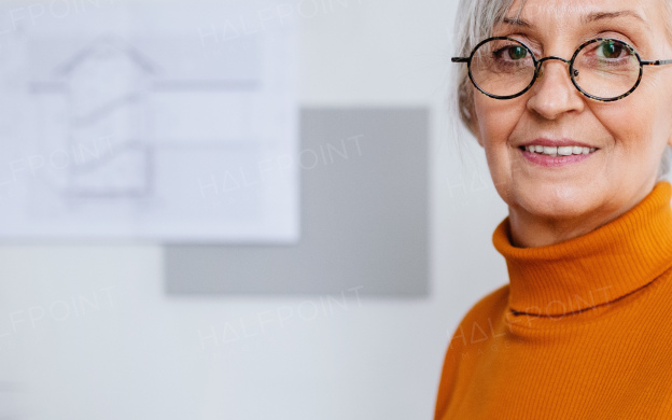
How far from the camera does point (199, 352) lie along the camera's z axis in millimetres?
1296

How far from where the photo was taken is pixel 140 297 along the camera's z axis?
51.9 inches

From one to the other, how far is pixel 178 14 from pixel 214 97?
0.15 m

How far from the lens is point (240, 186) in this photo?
129 cm

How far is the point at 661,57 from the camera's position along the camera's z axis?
0.69 meters

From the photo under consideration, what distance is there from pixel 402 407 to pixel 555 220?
0.60 m

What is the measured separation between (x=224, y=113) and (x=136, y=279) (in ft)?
1.05

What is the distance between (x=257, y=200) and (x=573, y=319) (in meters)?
0.69

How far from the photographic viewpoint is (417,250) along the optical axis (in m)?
1.24

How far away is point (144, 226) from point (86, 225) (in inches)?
3.9

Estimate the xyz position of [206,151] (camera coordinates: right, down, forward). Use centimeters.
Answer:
(-21, -10, 131)

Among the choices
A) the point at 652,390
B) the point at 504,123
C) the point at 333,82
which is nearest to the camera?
the point at 652,390

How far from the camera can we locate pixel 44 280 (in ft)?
4.44

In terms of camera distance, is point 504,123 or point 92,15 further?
point 92,15

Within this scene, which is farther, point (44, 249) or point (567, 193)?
point (44, 249)

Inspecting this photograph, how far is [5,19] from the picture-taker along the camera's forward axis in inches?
54.3

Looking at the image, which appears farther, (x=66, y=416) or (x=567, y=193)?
(x=66, y=416)

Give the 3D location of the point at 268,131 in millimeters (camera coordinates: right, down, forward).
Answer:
(-108, -128, 1291)

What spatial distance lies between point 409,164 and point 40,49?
2.15ft

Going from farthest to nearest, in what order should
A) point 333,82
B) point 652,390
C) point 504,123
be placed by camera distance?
1. point 333,82
2. point 504,123
3. point 652,390

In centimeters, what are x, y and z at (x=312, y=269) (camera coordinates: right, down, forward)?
(-4, 10, 127)

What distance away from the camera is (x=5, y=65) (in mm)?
1377

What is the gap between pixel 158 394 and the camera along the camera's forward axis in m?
1.31
